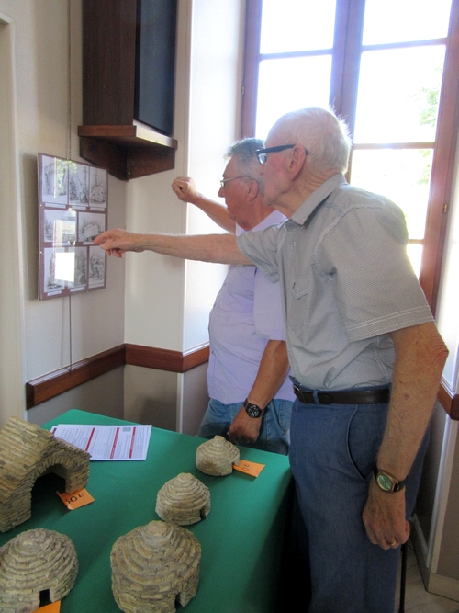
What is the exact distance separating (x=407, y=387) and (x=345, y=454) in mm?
257

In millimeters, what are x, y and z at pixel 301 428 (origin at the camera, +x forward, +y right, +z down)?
(1135, 191, 324)

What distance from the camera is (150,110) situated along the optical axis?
1.73m

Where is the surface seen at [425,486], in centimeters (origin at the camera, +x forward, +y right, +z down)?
(208, 95, 87)

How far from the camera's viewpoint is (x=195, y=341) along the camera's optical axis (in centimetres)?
219

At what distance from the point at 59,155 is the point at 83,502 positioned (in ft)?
3.92

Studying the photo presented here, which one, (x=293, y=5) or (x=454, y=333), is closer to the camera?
(x=454, y=333)

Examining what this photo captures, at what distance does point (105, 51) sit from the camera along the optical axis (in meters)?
1.63

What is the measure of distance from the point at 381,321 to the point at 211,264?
58.0 inches

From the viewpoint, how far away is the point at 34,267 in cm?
152

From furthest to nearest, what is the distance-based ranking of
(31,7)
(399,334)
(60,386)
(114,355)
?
(114,355)
(60,386)
(31,7)
(399,334)

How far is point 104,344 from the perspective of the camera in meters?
1.99

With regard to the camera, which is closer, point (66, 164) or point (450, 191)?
point (66, 164)

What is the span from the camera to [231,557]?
0.90m

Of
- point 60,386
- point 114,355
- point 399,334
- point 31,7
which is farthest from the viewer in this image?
point 114,355

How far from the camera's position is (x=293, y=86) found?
7.67 feet

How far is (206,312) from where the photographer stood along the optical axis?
2.29 m

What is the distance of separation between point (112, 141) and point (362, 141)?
1.27 meters

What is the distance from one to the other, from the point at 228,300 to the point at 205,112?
3.39ft

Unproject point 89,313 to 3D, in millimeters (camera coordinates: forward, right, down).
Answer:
(1857, -607, 32)

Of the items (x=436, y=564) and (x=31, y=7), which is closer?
(x=31, y=7)

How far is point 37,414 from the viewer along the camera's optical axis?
1604 millimetres

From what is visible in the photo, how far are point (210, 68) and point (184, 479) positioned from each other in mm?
1899
